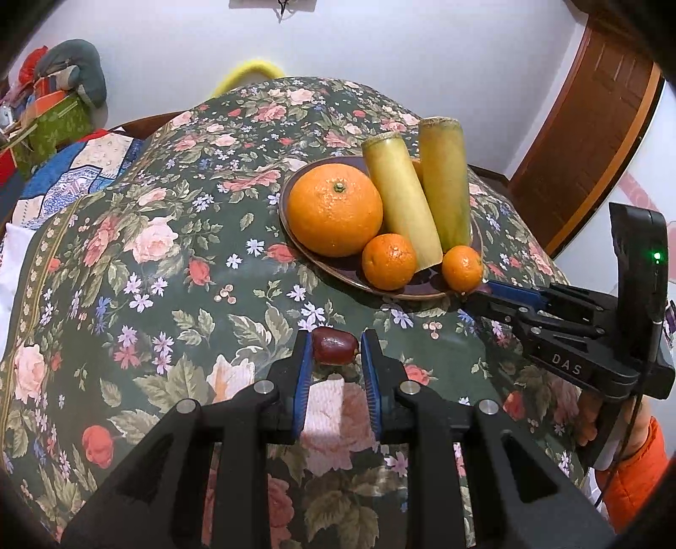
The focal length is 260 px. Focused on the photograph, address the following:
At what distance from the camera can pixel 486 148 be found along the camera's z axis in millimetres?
1669

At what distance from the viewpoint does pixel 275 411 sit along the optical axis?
0.221 ft

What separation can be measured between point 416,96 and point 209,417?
67.50 inches

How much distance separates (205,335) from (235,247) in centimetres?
7.1

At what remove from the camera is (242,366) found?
0.431 ft

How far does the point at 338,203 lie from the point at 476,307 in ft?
0.416

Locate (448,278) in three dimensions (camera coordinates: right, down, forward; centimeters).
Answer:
(7.7, 0.4, 17.1)

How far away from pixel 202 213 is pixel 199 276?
0.065 meters

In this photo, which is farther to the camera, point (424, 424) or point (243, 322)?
point (243, 322)

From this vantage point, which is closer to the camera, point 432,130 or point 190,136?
point 432,130

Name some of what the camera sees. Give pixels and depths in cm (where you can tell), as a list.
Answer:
- table (169, 275): 15.1 cm
- wooden door (592, 127)
- brown plate (296, 237): 17.3 cm
- dark red jujube (333, 349): 12.3 cm
- grey soft toy (72, 76)

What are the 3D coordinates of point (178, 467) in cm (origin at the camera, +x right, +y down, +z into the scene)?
(-3.7, 4.5, 3.9)

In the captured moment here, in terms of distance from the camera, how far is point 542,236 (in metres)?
1.590

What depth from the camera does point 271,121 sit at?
0.406 metres

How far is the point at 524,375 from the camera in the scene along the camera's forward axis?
159 millimetres

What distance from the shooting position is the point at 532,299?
16.5 cm

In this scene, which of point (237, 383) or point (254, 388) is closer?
point (254, 388)

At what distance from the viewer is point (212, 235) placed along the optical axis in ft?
0.598
